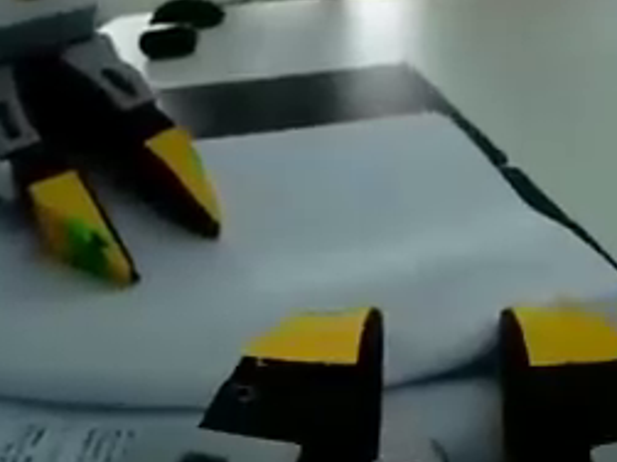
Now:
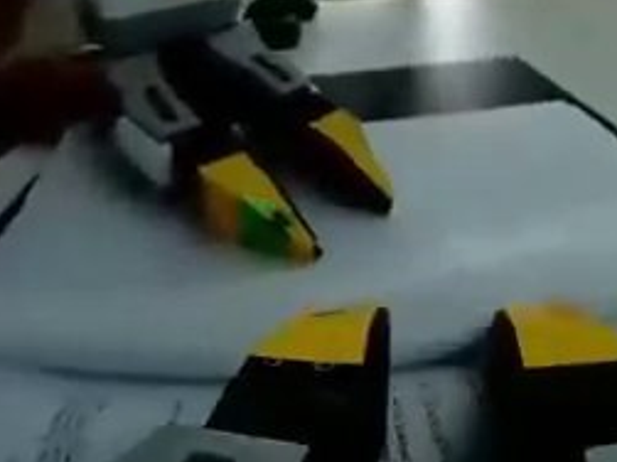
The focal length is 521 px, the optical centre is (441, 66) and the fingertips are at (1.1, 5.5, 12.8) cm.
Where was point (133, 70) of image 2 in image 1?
out of view
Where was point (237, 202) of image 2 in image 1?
[62, 222]
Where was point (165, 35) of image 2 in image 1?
[21, 49]
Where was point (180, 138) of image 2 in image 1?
[19, 156]
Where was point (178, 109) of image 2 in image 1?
[22, 125]
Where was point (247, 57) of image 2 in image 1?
[98, 72]
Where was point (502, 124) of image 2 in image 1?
[371, 137]
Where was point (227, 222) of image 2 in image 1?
[57, 241]
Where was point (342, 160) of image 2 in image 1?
[171, 181]
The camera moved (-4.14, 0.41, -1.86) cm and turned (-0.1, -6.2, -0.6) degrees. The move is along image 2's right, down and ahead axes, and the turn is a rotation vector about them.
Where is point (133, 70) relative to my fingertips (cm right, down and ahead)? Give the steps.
Match in image 1: out of view, so can't triangulate
Depth by eye ~ 20.8 cm
Right of the camera ~ -14.0 cm
Down from the camera ~ 0.2 cm
From the fingertips = (right, down, depth) - fingertips = (-14.0, 0.2, 20.8) - (1.1, 5.5, 12.8) = (-15.1, -5.3, 8.0) cm
If I closed now, would that point be between the fingertips? no
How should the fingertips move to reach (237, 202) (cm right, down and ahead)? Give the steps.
Match in image 1: (62, 222)
Lens distortion: too large to triangulate
Depth by eye ~ 17.1 cm
Right of the camera ~ -7.3 cm
Down from the camera ~ 4.9 cm
From the fingertips = (right, down, depth) - fingertips = (-7.3, 4.9, 17.1) - (1.1, 5.5, 12.8) = (-8.4, -0.6, 4.3) cm
If I closed now, would that point be between the fingertips? no
